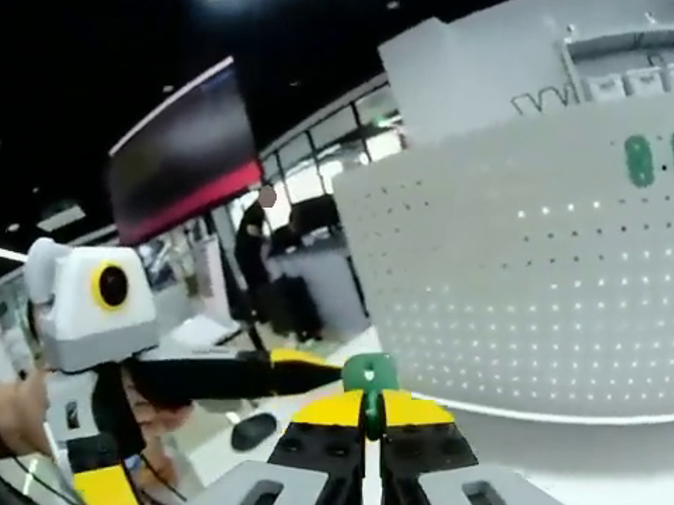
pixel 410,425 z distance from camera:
7.5 centimeters.
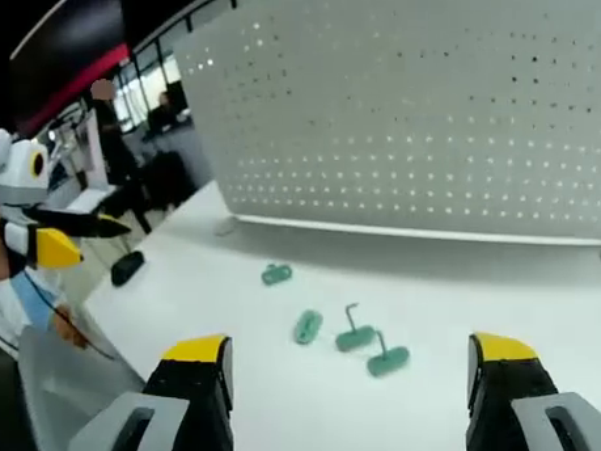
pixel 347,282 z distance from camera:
35.9 centimeters.
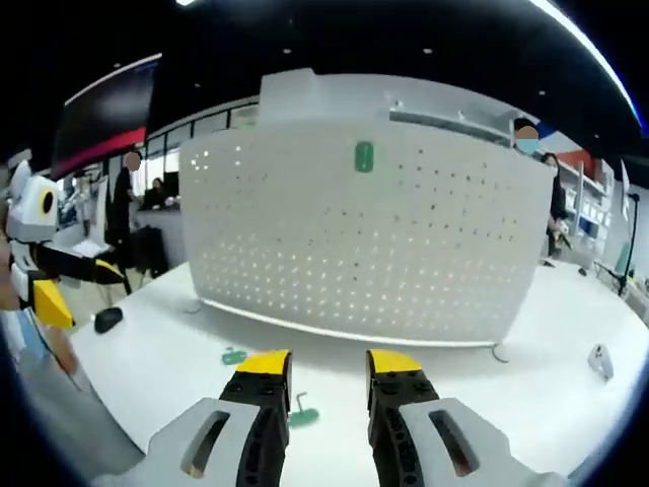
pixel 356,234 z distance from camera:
31.6 centimeters.
